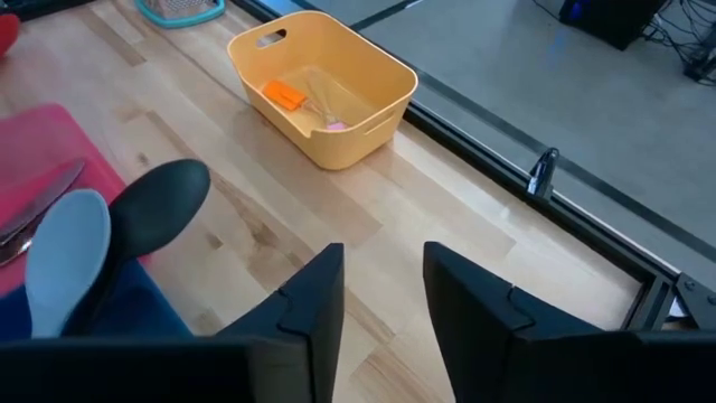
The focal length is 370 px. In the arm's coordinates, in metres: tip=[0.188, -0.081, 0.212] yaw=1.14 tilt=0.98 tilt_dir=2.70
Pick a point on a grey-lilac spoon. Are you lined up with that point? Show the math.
Grey-lilac spoon: pixel (67, 258)
Where the gripper would land, going straight down: (365, 388)
Gap right in the image ≈ -0.213 m
Gap up in the image ≈ 0.066 m
Image right, in the arm's axes = (cos(yaw), sin(yaw)) = (cos(1.14), sin(1.14)) = (0.418, 0.909)
Image up, in the arm's axes = (-sin(yaw), cos(yaw)) = (-0.909, 0.418)
Move = gap right × image right + gap up × image up = -0.213 × (0.418, 0.909) + 0.066 × (-0.909, 0.418) = (-0.149, -0.166) m
Goal = tip + move = (0.188, -0.081) + (-0.149, -0.166) = (0.039, -0.247) m
Distance to move = √((-0.149)² + (-0.166)²) = 0.223 m
Lined up (within 0.02 m)? 0.223 ≥ 0.02, so no
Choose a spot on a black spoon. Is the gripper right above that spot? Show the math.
Black spoon: pixel (158, 207)
Where the gripper would land, going straight down: (365, 388)
Gap right in the image ≈ -0.163 m
Gap up in the image ≈ 0.111 m
Image right, in the arm's axes = (cos(yaw), sin(yaw)) = (cos(1.14), sin(1.14)) = (0.418, 0.909)
Image up, in the arm's axes = (-sin(yaw), cos(yaw)) = (-0.909, 0.418)
Move = gap right × image right + gap up × image up = -0.163 × (0.418, 0.909) + 0.111 × (-0.909, 0.418) = (-0.169, -0.102) m
Goal = tip + move = (0.188, -0.081) + (-0.169, -0.102) = (0.019, -0.183) m
Distance to move = √((-0.169)² + (-0.102)²) = 0.197 m
Lined up (within 0.02 m)? 0.197 ≥ 0.02, so no
